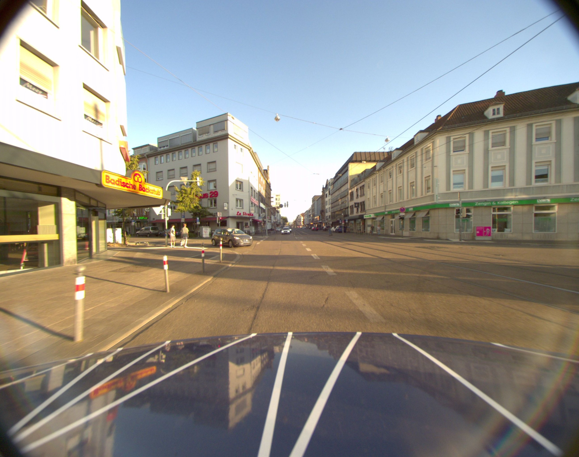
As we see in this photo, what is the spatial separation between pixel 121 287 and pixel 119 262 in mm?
3971

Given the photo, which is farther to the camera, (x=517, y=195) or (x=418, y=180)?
(x=418, y=180)

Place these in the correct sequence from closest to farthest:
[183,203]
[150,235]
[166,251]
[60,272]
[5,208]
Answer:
[60,272], [166,251], [5,208], [183,203], [150,235]

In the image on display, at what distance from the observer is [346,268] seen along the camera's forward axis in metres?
7.50

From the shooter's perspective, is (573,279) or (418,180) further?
(418,180)

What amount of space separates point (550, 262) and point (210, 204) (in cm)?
3693

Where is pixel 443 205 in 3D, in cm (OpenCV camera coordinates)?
(1556, -260, 2072)

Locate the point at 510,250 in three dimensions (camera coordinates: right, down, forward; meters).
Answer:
(12.80, 1.15, 11.84)

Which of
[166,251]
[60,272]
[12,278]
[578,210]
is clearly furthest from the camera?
[578,210]

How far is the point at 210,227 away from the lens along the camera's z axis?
113 ft

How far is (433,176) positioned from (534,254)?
14199 millimetres

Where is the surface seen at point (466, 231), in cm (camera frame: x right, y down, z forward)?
(1769, 9, 2051)

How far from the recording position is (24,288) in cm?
505

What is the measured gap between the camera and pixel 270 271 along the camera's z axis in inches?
291

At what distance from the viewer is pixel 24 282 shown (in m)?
5.39

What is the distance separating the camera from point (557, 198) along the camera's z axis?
17.6 meters

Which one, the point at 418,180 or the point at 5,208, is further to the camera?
the point at 418,180

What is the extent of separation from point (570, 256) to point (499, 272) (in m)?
7.07

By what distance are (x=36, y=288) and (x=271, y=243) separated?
14.1m

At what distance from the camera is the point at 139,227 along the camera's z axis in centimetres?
3859

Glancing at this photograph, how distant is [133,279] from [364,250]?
1140 centimetres

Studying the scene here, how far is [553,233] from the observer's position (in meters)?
17.9

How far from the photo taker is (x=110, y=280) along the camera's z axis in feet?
19.7
